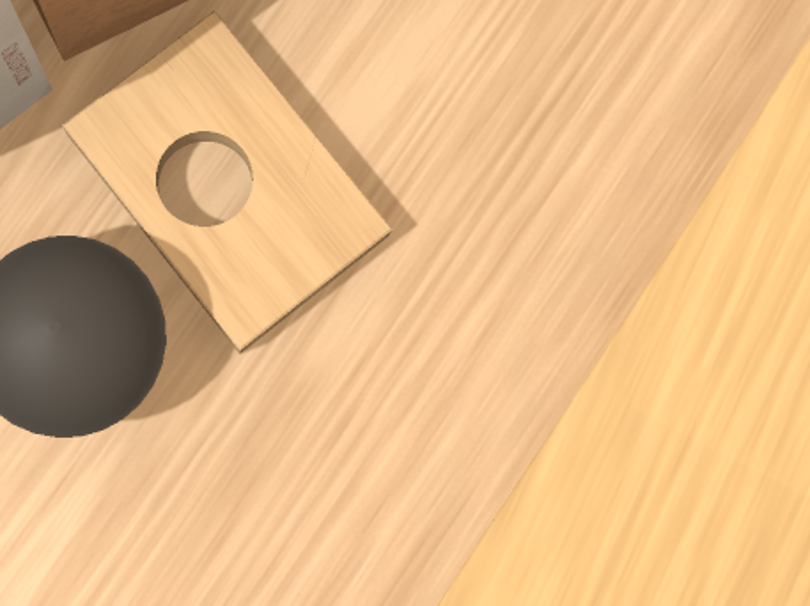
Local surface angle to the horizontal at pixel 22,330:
19 deg
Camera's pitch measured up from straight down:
8 deg
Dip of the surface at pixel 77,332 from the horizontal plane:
11 deg
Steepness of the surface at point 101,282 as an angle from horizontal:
38 deg
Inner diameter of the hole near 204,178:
2.2 cm
